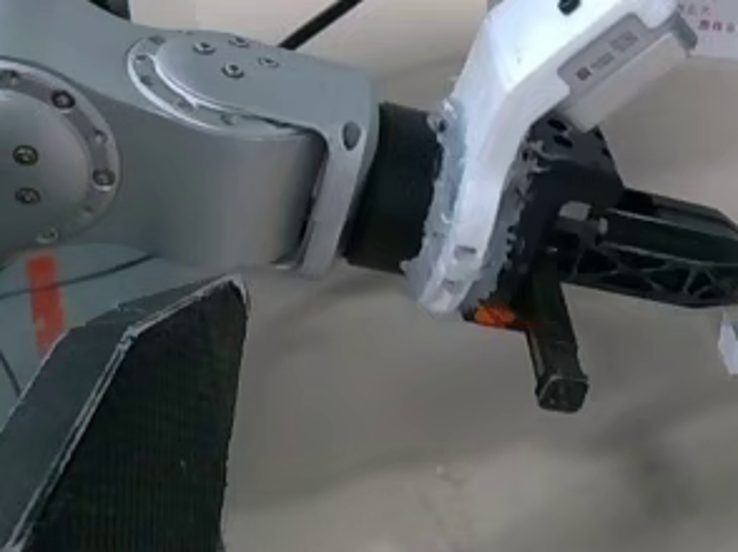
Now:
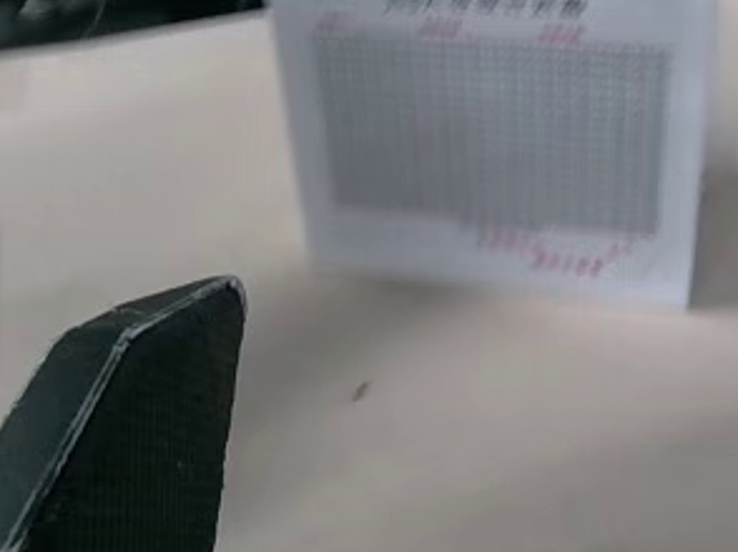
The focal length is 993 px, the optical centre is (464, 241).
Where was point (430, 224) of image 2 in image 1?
out of view
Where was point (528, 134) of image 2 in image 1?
out of view
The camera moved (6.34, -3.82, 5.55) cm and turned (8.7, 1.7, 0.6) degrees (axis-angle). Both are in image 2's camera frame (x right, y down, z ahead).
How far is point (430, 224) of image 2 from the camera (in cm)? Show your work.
Match in image 1: out of view, so can't triangulate
Depth by eye ~ 40.0 cm
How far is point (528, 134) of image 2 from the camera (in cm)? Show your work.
Match in image 1: out of view, so can't triangulate
Depth by eye ~ 36.8 cm
